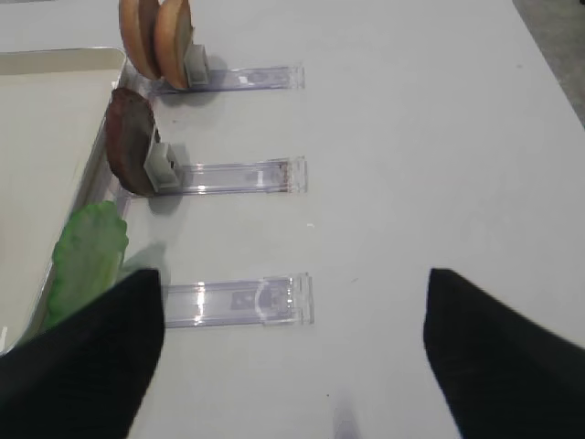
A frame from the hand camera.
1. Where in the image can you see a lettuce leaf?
<87, 255>
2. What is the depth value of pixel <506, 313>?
approx. 9.4 cm
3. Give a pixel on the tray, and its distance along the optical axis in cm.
<55, 64>, 53.7 cm
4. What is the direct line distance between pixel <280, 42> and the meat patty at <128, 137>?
approx. 27.6 cm
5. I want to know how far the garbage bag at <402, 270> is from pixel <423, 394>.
not visible
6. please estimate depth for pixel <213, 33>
approx. 57.9 cm
